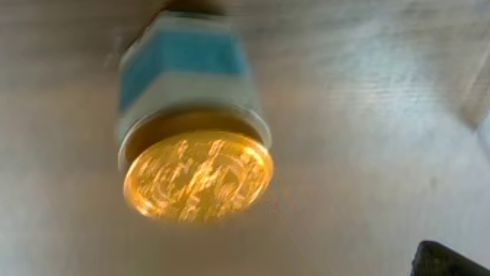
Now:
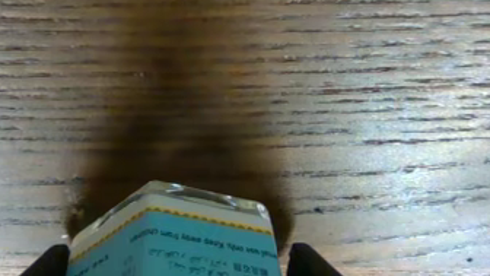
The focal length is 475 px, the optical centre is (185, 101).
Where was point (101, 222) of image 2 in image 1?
[128, 44]
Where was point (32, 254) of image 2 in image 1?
[84, 74]
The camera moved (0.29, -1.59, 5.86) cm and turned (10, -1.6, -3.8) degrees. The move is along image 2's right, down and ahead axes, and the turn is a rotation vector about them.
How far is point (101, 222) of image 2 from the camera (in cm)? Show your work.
Same point in image 1: (128, 44)
Lens distortion: small
With the camera's turn undone = (128, 44) rotated by (-10, 1.6, 3.8) degrees = (143, 124)
Parallax in y = 124 − 222 = -98 px
Pixels from centre = 124 − 101 = 23 px
Depth = (focal length × move down − pixels from centre × move ahead) ÷ parallax = (475 × (-1.59) − 23 × 5.86) ÷ (-98) = (-755.25 − 134.78) ÷ (-98) = -890.03 ÷ (-98) = 9.1 cm
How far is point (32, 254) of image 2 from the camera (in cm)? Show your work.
Same point in image 1: (84, 74)
Lens distortion: small
With the camera's turn undone = (84, 74) rotated by (-10, 1.6, 3.8) degrees = (97, 151)
Parallax in y = 151 − 254 = -103 px
Pixels from centre = 151 − 101 = 50 px
Depth = (focal length × move down − pixels from centre × move ahead) ÷ parallax = (475 × (-1.59) − 50 × 5.86) ÷ (-103) = (-755.25 − 293) ÷ (-103) = -1048.25 ÷ (-103) = 10.2 cm
